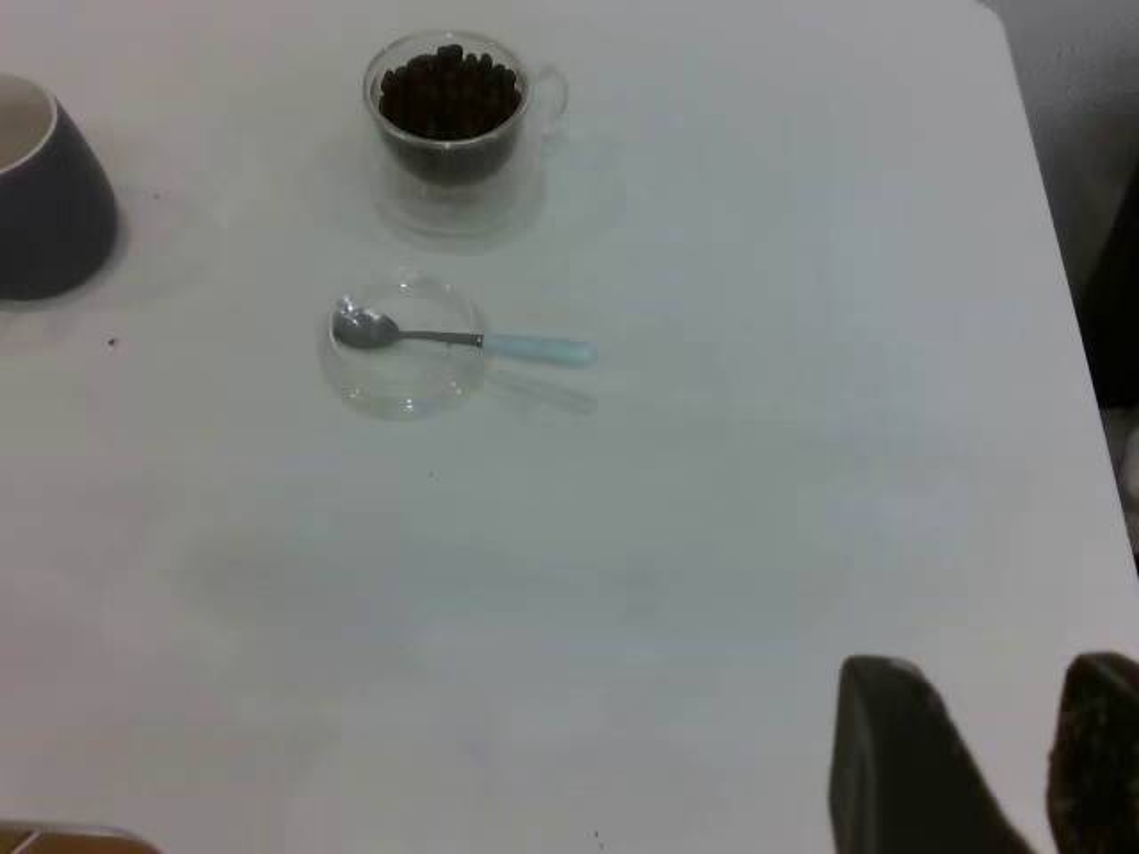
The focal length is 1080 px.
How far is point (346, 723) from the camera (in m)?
0.459
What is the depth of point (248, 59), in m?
0.673
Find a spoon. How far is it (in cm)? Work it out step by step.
Pixel: (362, 328)
Edges: (334, 319), (578, 366)
Size in the image = √((578 − 334)² + (366 − 319)²) = 248 px
True size ≈ 12.9 cm
Distance = focal length × true size / size in the image = 1080 × 12.9 / 248 = 56.2 cm
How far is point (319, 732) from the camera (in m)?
0.456
